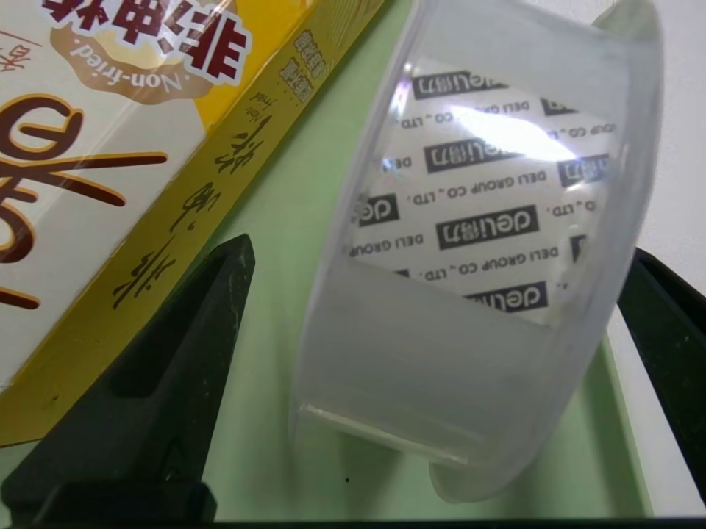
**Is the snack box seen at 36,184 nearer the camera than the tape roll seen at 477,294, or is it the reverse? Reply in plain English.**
The tape roll is nearer.

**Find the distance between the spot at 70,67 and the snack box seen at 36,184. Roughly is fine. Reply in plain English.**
0.03 m or so.

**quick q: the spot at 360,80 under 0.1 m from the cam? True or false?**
false

